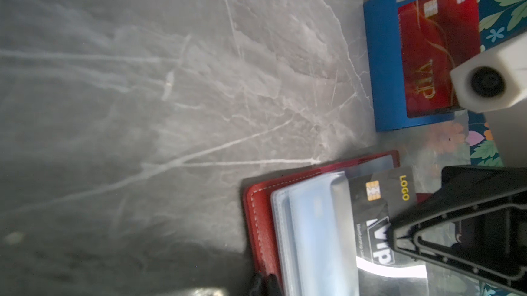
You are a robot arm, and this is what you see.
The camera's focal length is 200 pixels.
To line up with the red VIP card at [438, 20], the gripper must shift right.
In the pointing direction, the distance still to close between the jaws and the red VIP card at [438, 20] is 12.6 cm.
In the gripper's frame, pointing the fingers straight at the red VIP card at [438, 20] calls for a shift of 13.3 cm right and 11.4 cm up.
